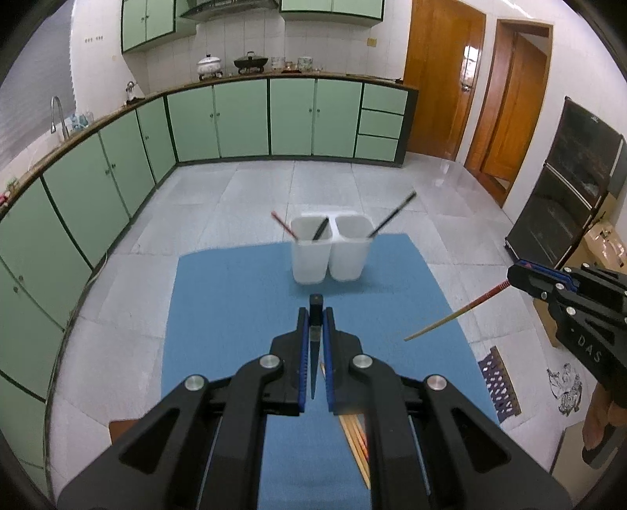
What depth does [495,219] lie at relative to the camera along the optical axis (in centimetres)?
164.7

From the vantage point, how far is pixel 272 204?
5.050 ft

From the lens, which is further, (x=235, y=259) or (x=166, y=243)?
(x=166, y=243)

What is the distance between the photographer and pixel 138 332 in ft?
2.797

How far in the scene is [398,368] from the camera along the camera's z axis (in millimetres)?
368

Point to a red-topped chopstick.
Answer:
[478, 301]

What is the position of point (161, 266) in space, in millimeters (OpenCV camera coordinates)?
(-844, 49, 1129)

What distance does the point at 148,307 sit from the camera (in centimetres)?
95.0

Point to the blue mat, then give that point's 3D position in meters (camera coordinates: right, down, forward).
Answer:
(235, 314), at (-0.149, 0.107, 0.427)

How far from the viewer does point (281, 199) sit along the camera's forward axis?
1583 mm

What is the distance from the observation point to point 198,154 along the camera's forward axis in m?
1.904

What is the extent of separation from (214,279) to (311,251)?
0.226m

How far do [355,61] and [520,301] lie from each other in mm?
2411

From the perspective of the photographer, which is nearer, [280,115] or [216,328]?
[216,328]

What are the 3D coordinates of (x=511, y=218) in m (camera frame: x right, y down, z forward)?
(1.825, -0.362, 1.670)

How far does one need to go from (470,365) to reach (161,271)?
135.9 centimetres

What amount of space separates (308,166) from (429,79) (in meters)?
1.639

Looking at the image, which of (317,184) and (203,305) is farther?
(317,184)

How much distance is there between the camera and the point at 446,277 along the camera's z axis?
1.183 metres
